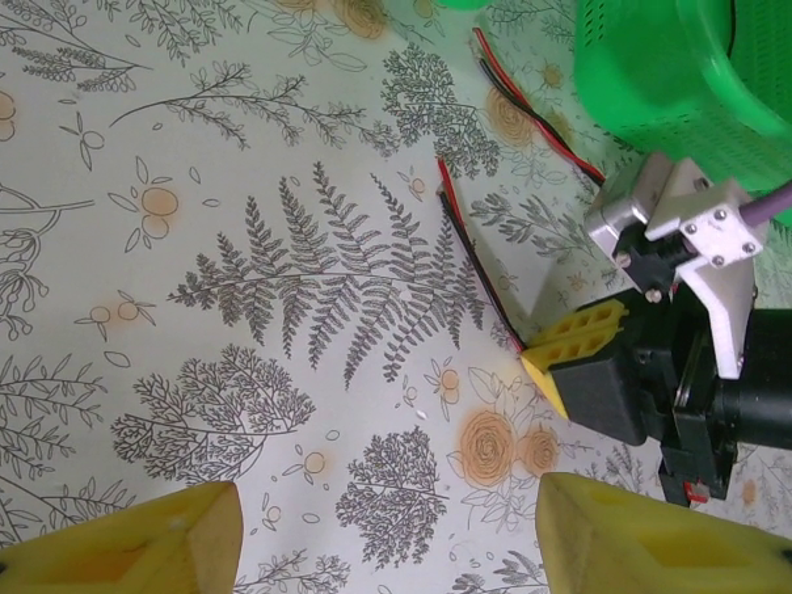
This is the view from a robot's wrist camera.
gripper-frame offset to the green basket located at (658, 81)? No need to be exact. Reply in plain English.
Answer:
Roughly 0.15 metres to the right, 0.07 metres up and 0.24 metres forward.
